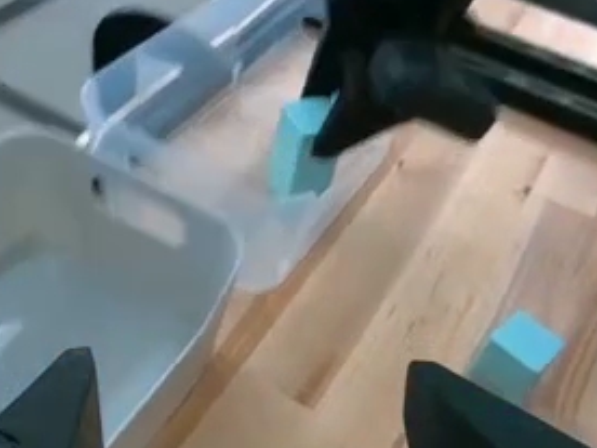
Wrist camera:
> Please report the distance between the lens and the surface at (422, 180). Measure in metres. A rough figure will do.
0.49
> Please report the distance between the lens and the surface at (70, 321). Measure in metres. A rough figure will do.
0.35
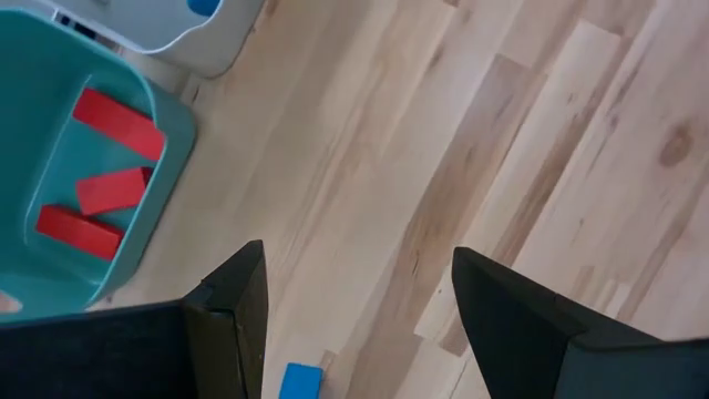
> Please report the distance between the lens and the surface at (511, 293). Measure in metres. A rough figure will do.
0.08
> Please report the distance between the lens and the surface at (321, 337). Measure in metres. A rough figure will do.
0.30
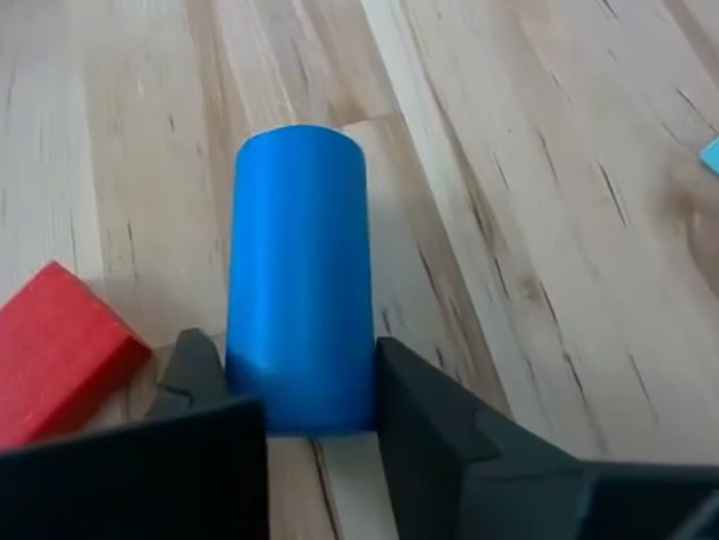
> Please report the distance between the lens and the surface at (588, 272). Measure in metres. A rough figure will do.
0.13
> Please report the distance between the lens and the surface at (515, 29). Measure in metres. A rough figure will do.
0.16
